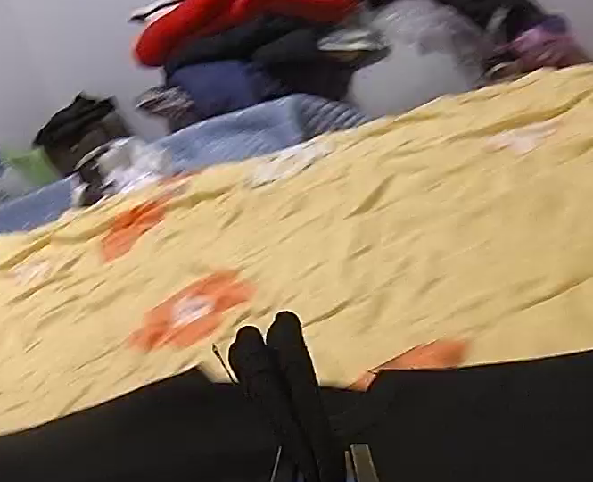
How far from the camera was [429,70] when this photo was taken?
1.921 meters

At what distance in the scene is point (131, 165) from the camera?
1.084 m

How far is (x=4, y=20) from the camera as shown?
9.709 ft

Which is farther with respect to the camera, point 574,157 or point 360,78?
point 360,78

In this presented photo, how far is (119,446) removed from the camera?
30.6 centimetres

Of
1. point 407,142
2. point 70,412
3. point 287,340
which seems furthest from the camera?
point 407,142

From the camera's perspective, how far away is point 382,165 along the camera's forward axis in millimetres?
575

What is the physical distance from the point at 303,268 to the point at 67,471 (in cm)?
20.8

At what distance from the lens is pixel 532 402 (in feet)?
0.749

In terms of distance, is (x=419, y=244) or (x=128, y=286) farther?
(x=128, y=286)

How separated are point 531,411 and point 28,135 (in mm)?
3174

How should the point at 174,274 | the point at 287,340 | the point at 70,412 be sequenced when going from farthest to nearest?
1. the point at 174,274
2. the point at 70,412
3. the point at 287,340

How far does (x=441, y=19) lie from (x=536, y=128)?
1.628 m

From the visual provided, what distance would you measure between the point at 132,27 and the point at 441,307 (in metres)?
2.836

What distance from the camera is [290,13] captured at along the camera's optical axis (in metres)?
1.921

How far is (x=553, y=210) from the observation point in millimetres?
372

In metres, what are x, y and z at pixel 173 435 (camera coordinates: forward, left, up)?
(0.295, 0.057, -0.088)

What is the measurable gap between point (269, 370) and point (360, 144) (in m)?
0.566

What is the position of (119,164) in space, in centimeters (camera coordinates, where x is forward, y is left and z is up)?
(109.0, 29.5, 13.0)

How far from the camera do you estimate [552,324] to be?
0.903ft

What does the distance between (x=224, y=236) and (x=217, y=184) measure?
0.661ft

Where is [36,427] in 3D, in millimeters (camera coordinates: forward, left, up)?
(358, 152, -105)

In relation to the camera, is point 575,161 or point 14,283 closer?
point 575,161
